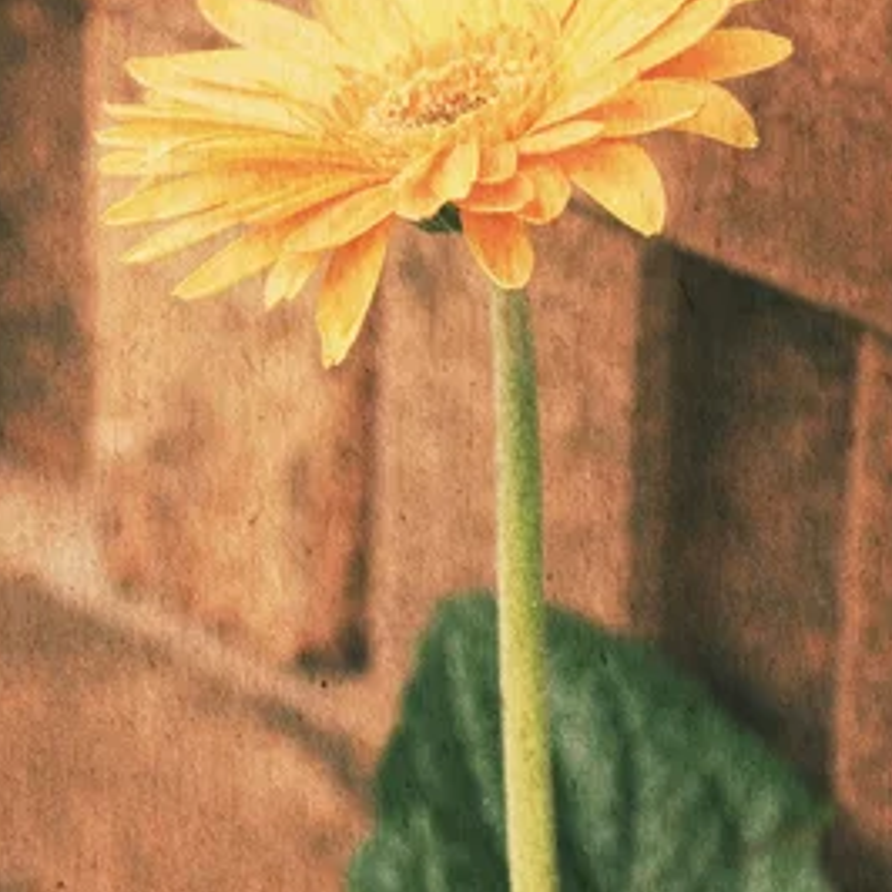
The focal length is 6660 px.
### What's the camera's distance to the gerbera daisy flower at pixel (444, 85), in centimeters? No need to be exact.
88

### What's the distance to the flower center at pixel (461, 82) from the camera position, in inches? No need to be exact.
35

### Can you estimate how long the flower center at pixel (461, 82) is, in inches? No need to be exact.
1

